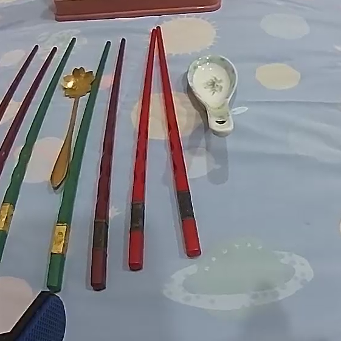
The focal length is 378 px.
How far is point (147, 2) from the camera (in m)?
0.347
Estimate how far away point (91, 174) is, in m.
0.230
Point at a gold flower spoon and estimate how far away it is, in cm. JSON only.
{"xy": [70, 122], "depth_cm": 26.0}
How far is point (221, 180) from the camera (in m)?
0.227
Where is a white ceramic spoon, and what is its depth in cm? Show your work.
Pixel: (213, 87)
Edge pixels: (191, 96), (233, 96)
Apparent size = 233 - 191 = 42 px
Actual size ~ 3.0 cm
Depth = focal length * actual size / apparent size = 378 * 3.0 / 42 = 27.0 cm
